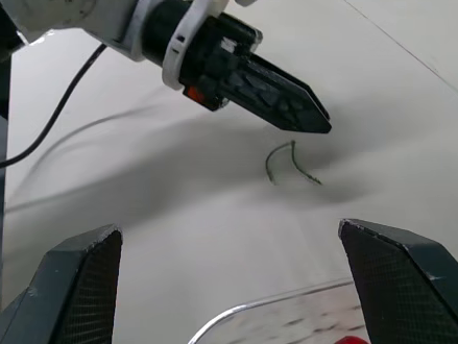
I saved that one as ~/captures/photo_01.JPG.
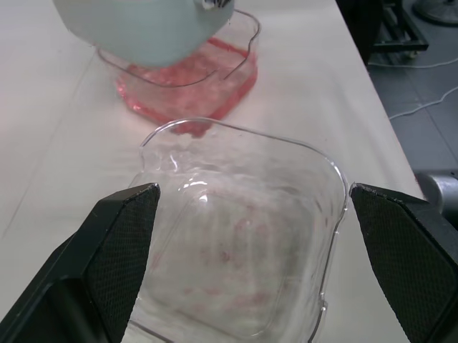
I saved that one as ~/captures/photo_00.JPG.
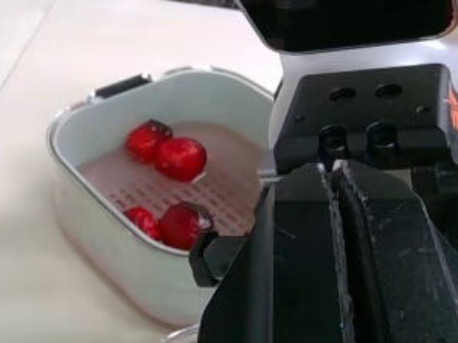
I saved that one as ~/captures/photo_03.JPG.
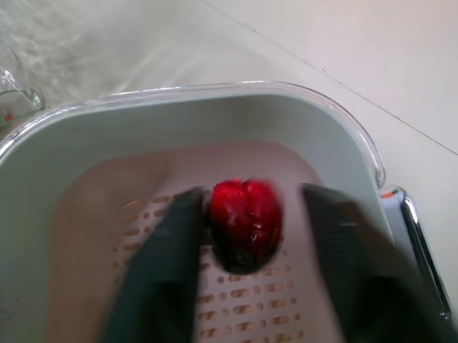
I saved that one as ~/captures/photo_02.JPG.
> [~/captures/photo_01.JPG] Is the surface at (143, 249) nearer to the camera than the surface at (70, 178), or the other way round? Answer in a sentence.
Of the surface at (70, 178) and the surface at (143, 249), the camera is closer to the surface at (143, 249).
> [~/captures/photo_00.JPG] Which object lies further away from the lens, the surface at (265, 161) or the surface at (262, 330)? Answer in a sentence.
Ranking the surface at (265, 161) and the surface at (262, 330) by depth, the farther comes out as the surface at (265, 161).
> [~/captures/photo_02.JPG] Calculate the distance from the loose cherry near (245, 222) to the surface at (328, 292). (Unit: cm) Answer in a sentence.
The distance of the loose cherry near (245, 222) from the surface at (328, 292) is about 2.9 centimetres.
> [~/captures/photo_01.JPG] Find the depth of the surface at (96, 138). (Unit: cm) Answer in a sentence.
The distance between the lens and the surface at (96, 138) is 38.7 centimetres.
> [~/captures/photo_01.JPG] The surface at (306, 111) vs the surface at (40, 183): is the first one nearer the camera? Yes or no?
yes
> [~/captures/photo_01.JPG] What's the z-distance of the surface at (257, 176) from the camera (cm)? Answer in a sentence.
The estimated depth of the surface at (257, 176) from the camera is 32.3 centimetres.
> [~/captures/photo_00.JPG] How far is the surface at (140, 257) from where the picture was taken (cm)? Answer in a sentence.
From where the picture was taken, the surface at (140, 257) is about 8.2 centimetres away.
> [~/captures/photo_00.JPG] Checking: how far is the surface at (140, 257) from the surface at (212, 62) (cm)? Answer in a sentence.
The surface at (212, 62) lies at a distance from the surface at (140, 257) of about 32.3 centimetres.
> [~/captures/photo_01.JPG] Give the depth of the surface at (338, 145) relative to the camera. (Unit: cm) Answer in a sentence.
The photo places the surface at (338, 145) at a depth of 33.4 centimetres.
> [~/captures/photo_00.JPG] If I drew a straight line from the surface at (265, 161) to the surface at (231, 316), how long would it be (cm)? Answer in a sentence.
Going straight from the surface at (265, 161) to the surface at (231, 316) covers 14.9 centimetres.
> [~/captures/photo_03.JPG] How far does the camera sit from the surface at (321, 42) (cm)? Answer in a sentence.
From where the picture was taken, the surface at (321, 42) is about 12.4 centimetres away.
